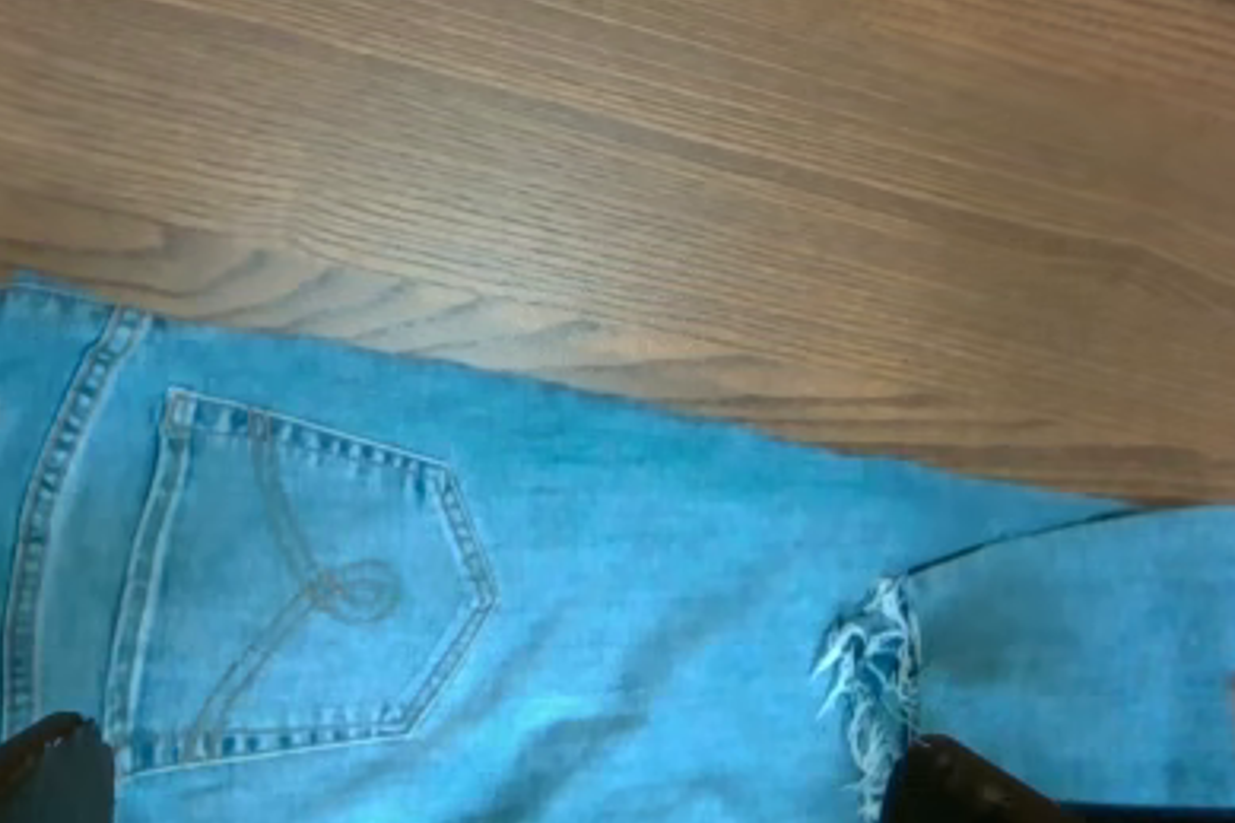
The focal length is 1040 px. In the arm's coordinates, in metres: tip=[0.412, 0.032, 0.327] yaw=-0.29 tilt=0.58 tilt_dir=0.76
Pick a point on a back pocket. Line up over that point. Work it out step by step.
Back pocket: at (306, 595)
Where the gripper would land: (243, 516)
Error right in the picture: about 0.026 m
Error up in the picture: about -0.033 m
Picture right, in the arm's axes = (cos(yaw), sin(yaw)) = (cos(-0.29), sin(-0.29)) = (0.958, -0.286)
Picture up, in the arm's axes = (-sin(yaw), cos(yaw)) = (0.286, 0.958)
Move = error right * picture right + error up * picture up = 0.026 * (0.958, -0.286) + (-0.033) * (0.286, 0.958) = (0.015, -0.039) m
Goal = tip + move = (0.412, 0.032) + (0.015, -0.039) = (0.427, -0.007) m
Length of the move = sqrt(0.015^2 + (-0.039)^2) = 0.042 m
Lined up before the move (within 0.02 m)? 0.042 >= 0.02, so no
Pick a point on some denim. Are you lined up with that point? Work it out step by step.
Denim: at (506, 630)
Where the gripper would land: (243, 516)
Error right in the picture: about 0.111 m
Error up in the picture: about -0.050 m
Picture right, in the arm's axes = (cos(yaw), sin(yaw)) = (cos(-0.29), sin(-0.29)) = (0.958, -0.286)
Picture up, in the arm's axes = (-sin(yaw), cos(yaw)) = (0.286, 0.958)
Move = error right * picture right + error up * picture up = 0.111 * (0.958, -0.286) + (-0.050) * (0.286, 0.958) = (0.092, -0.080) m
Goal = tip + move = (0.412, 0.032) + (0.092, -0.080) = (0.504, -0.048) m
Length of the move = sqrt(0.092^2 + (-0.080)^2) = 0.122 m
Lined up (within 0.02 m)? 0.122 >= 0.02, so no
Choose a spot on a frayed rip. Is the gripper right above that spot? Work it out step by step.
Frayed rip: at (871, 640)
Where the gripper would land: (243, 516)
Error right in the picture: about 0.294 m
Error up in the picture: about -0.062 m
Picture right, in the arm's axes = (cos(yaw), sin(yaw)) = (cos(-0.29), sin(-0.29)) = (0.958, -0.286)
Picture up, in the arm's axes = (-sin(yaw), cos(yaw)) = (0.286, 0.958)
Move = error right * picture right + error up * picture up = 0.294 * (0.958, -0.286) + (-0.062) * (0.286, 0.958) = (0.264, -0.143) m
Goal = tip + move = (0.412, 0.032) + (0.264, -0.143) = (0.676, -0.111) m
Length of the move = sqrt(0.264^2 + (-0.143)^2) = 0.300 m
Lined up (within 0.02 m)? 0.300 >= 0.02, so no
